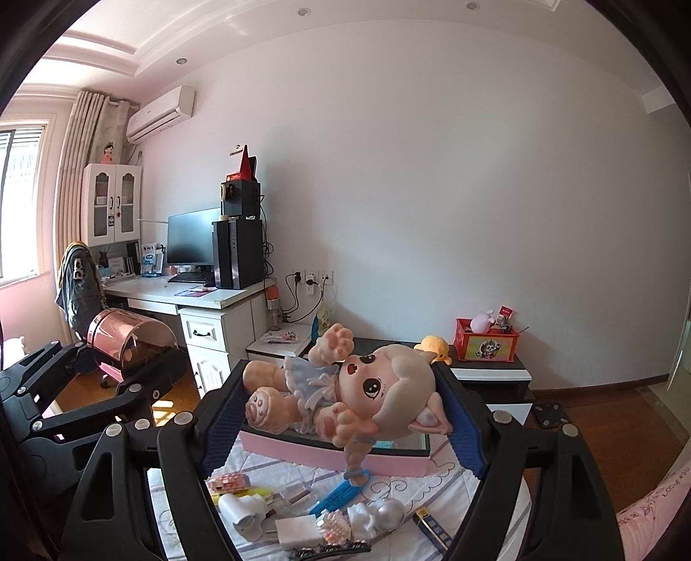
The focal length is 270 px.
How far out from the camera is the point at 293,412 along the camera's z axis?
0.301 ft

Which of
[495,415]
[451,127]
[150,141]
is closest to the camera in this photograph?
[495,415]

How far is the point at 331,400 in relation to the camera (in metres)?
0.094

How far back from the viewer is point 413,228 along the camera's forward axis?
137.4 cm

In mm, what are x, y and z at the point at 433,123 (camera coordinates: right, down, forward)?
(528, -973, 1208)

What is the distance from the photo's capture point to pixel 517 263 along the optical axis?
1267mm

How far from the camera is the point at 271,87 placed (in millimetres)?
1353

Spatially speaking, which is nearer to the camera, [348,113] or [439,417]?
[439,417]

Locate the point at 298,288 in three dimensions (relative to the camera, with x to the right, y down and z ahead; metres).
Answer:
(-0.249, -0.043, 1.578)

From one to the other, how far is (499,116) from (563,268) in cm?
98.8

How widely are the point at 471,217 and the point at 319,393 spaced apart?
1.467 m

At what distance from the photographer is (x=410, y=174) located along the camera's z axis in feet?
4.310

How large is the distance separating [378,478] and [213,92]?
2.408m

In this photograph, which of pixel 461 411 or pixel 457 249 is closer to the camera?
pixel 461 411

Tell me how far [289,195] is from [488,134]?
1.245 m

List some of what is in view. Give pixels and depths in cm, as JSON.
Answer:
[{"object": "red crate", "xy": [486, 345], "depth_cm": 119.7}, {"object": "pink box", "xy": [302, 453], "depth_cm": 32.9}, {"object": "desk", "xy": [194, 296], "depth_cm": 121.0}, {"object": "blue comb", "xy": [341, 492], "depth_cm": 27.6}, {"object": "plush doll", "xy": [346, 397], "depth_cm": 9.2}, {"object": "silver ball", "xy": [391, 514], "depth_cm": 22.0}]

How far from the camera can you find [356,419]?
0.087m

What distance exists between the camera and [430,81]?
3.724 feet
